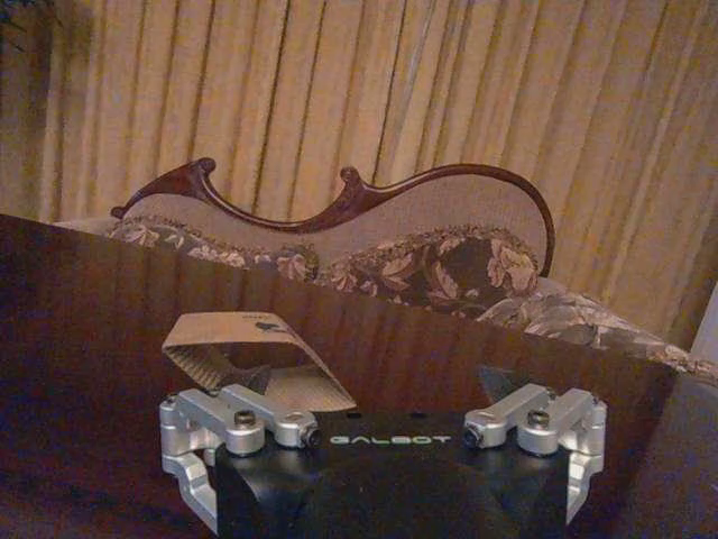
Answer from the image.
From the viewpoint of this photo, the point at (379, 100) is 2.07 metres away.
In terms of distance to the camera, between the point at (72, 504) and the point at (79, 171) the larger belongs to the point at (79, 171).
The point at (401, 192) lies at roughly 1.67 metres from the camera.
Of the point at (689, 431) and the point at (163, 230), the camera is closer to the point at (689, 431).
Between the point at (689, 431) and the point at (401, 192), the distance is 1.39 metres.
